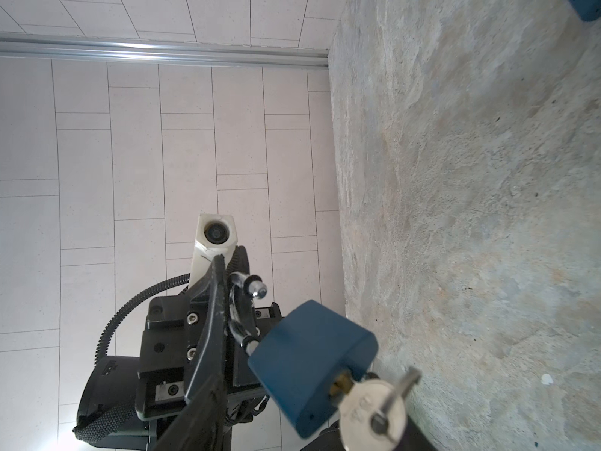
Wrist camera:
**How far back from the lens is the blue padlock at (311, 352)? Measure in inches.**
Roughly 3.6 inches.

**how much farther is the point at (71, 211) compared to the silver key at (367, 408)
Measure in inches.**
By about 20.1 inches.

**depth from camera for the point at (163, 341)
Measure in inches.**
About 6.3 inches from the camera.

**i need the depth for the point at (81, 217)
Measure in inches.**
Approximately 23.1 inches.

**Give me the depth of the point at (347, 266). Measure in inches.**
It's about 22.6 inches away.

